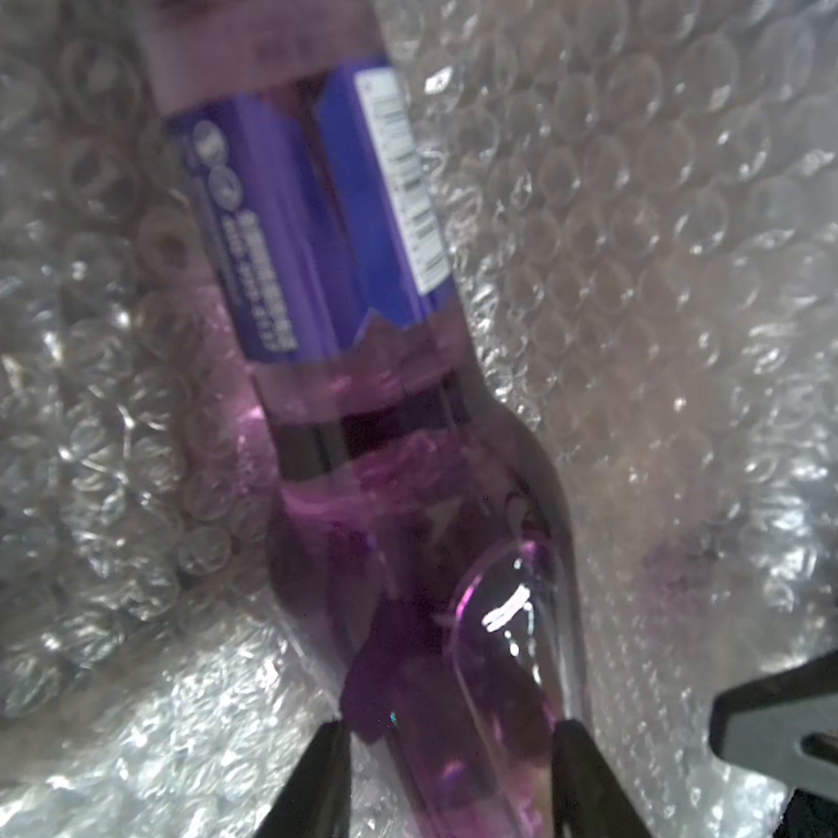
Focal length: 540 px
In this picture, how far from the camera is the bubble wrap at (6, 705), in m?

0.087 m

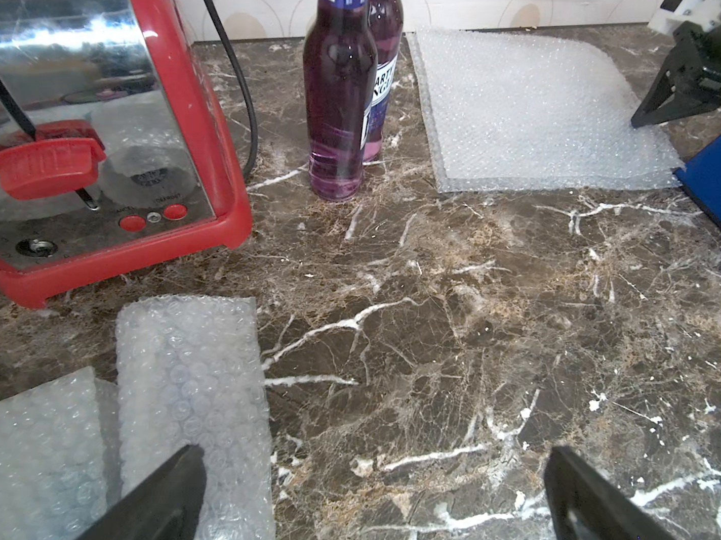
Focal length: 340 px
In this picture, how far from the camera is the purple bottle at (340, 46), in m?

0.221 m

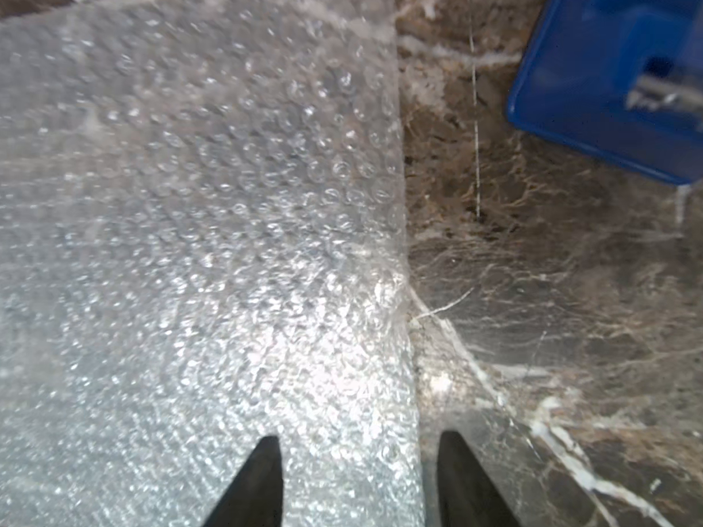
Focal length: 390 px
In this picture, how far from the camera is the bubble wrap sheet at (121, 173), in m?

0.172 m

